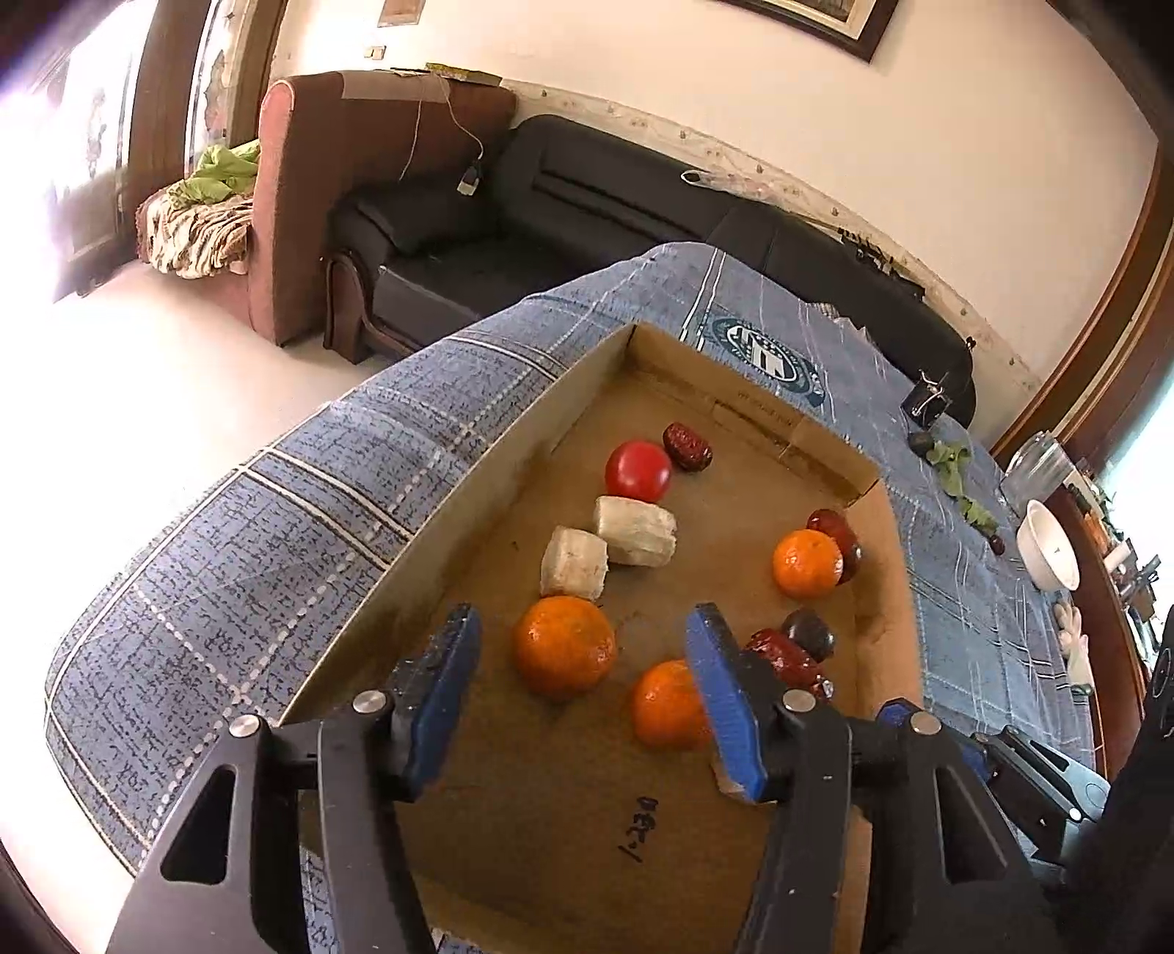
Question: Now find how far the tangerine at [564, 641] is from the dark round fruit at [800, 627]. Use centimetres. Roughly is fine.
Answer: 11 cm

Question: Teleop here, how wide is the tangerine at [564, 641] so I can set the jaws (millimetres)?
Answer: 31 mm

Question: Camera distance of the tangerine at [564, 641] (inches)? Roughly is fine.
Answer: 5 in

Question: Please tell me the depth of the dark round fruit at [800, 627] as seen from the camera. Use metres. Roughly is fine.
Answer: 0.17 m

